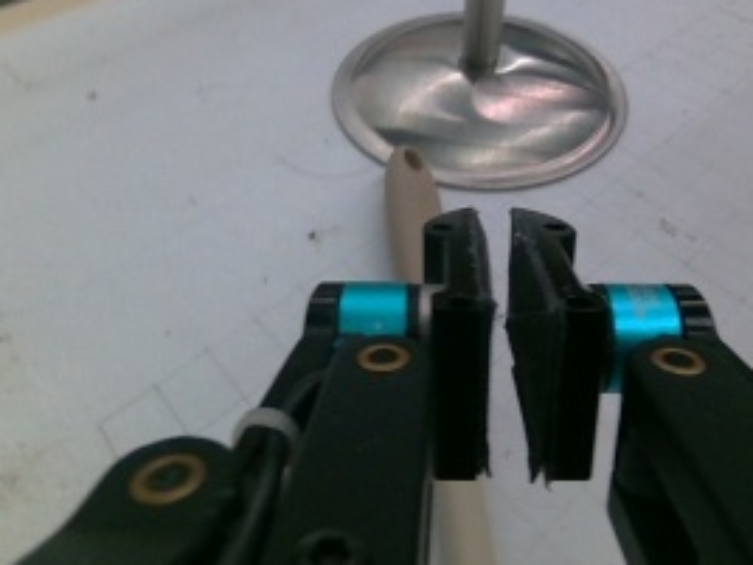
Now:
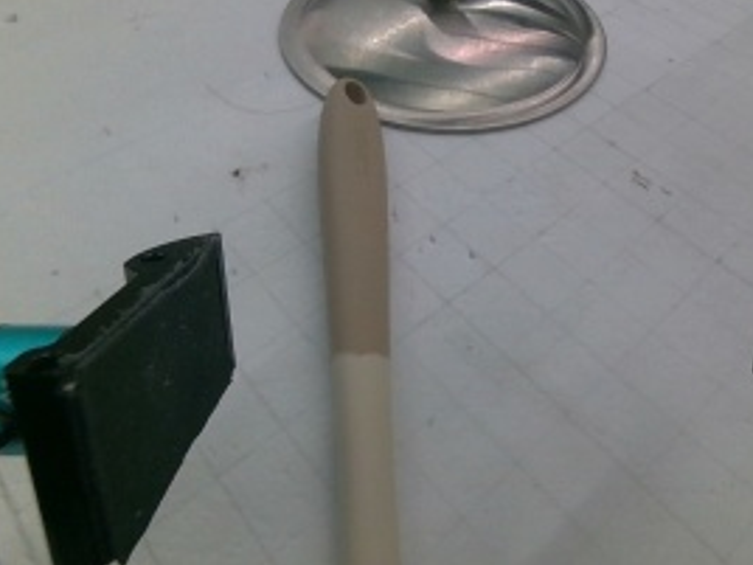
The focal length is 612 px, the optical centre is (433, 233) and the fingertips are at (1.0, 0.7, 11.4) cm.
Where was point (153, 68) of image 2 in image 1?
[224, 139]
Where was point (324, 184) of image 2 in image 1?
[395, 245]
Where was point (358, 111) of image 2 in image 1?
[417, 176]
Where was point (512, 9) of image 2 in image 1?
[539, 66]
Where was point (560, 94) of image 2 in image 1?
[590, 149]
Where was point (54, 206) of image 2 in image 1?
[158, 273]
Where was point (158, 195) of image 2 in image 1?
[247, 259]
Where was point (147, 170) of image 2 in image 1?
[233, 235]
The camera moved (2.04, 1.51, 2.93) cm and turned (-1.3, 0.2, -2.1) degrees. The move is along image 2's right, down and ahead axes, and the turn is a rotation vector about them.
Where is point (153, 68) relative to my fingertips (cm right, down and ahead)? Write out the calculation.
Match in image 1: (224, 139)
Lens distortion: small
Corrected for the turn = (224, 139) rotated by (1.3, -0.2, 2.1) degrees = (225, 117)
Parallax in x = 225 - 153 = 72 px
Pixels from centre = 225 - 433 = -208 px
Depth = (focal length · move right - pixels from centre · move ahead) / parallax = (612 · 2.04 - (-208) · 2.93) / 72 = (1248.48 - (-609.44)) / 72 = 1857.92 / 72 = 25.8 cm
Right of the camera = (x - centre x) · depth / focal length = (153 - 433) · 25.8 / 612 = -11.8 cm
Down from the camera = (y - centre y) · depth / focal length = (68 - 233) · 25.8 / 612 = -7.0 cm
Offset = (right, down, depth) - fingertips = (-11.8, -7.0, 25.8) - (1.0, 0.7, 11.4) = (-12.8, -7.7, 14.4) cm
Between the fingers? no
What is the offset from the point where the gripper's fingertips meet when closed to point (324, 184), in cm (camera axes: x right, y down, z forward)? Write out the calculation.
Match in image 1: (395, 245)
Lens distortion: small
Corrected for the turn = (395, 245) rotated by (1.3, -0.2, 2.1) degrees = (393, 230)
Parallax in x = 393 - 324 = 69 px
Pixels from centre = 393 - 433 = -40 px
Depth = (focal length · move right - pixels from centre · move ahead) / parallax = (612 · 2.04 - (-40) · 2.93) / 69 = (1248.48 - (-117.2)) / 69 = 1365.68 / 69 = 19.8 cm
Right of the camera = (x - centre x) · depth / focal length = (324 - 433) · 19.8 / 612 = -3.5 cm
Down from the camera = (y - centre y) · depth / focal length = (184 - 233) · 19.8 / 612 = -1.6 cm
Offset = (right, down, depth) - fingertips = (-3.5, -1.6, 19.8) - (1.0, 0.7, 11.4) = (-4.5, -2.3, 8.4) cm
Between the fingers? no
